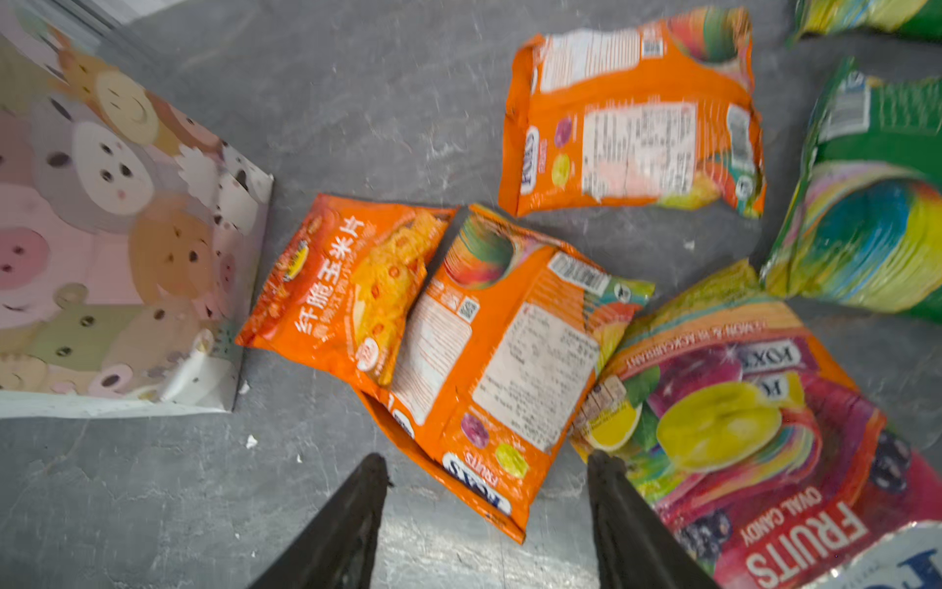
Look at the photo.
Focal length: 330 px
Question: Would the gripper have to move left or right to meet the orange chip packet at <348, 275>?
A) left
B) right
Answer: A

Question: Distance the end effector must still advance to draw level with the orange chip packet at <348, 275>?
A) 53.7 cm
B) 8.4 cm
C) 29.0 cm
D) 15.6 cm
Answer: D

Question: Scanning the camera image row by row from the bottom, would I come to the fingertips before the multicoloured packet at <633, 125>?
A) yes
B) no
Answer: A

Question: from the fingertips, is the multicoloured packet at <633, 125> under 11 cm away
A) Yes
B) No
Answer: B

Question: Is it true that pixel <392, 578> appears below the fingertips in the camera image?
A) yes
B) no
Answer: A

